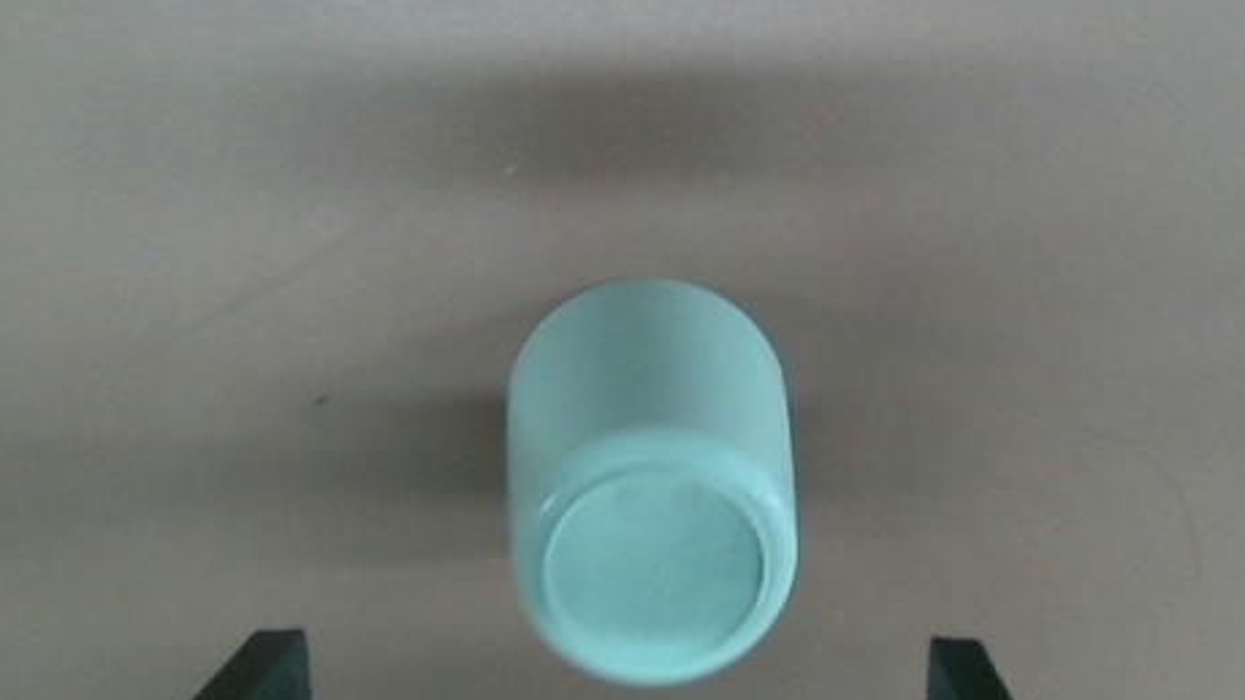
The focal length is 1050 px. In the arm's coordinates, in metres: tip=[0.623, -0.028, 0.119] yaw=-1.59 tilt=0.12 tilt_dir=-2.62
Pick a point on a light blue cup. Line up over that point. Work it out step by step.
Light blue cup: pixel (646, 413)
Where the gripper would land: (626, 547)
Offset right in the image ≈ 0.005 m
Offset up in the image ≈ 0.022 m
Image right, in the arm's axes = (cos(yaw), sin(yaw)) = (cos(-1.59), sin(-1.59)) = (-0.019, -1.000)
Image up, in the arm's axes = (-sin(yaw), cos(yaw)) = (1.000, -0.019)
Move = offset right × image right + offset up × image up = 0.005 × (-0.019, -1.000) + 0.022 × (1.000, -0.019) = (0.022, -0.005) m
New position = tip + move = (0.623, -0.028) + (0.022, -0.005) = (0.645, -0.033) m
Length of the move = √(0.022² + (-0.005)²) = 0.023 m
Lined up before the move (within 0.02 m)? 0.023 ≥ 0.02, so no
